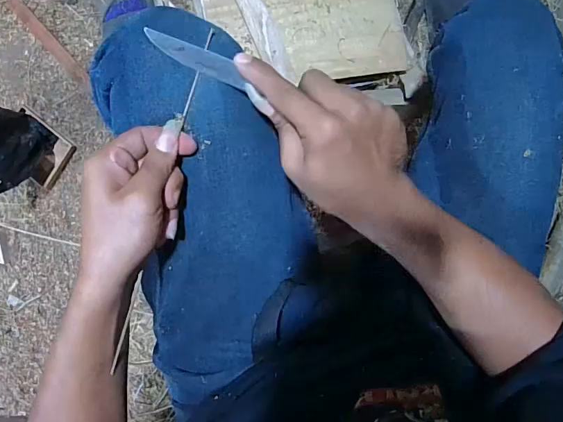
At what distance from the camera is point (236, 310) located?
37.7cm

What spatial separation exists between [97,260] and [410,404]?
9.95 inches

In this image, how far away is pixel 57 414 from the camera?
288mm

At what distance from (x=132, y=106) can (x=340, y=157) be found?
0.168 meters

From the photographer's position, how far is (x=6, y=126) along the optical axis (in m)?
0.657

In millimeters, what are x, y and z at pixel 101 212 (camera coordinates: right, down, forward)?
(-124, 2, 278)

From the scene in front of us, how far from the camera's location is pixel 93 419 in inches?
11.91

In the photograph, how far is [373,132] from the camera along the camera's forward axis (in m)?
0.305

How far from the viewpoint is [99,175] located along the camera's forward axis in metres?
0.279

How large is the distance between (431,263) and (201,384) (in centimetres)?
25.3

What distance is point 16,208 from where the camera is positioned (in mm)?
816

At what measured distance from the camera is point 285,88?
0.307 metres

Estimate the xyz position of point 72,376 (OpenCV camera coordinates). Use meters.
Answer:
(-0.159, 0.134, 0.291)

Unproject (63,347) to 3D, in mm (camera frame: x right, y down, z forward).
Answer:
(-165, 109, 289)

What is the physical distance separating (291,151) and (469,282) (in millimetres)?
174

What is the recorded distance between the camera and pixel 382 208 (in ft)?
1.057
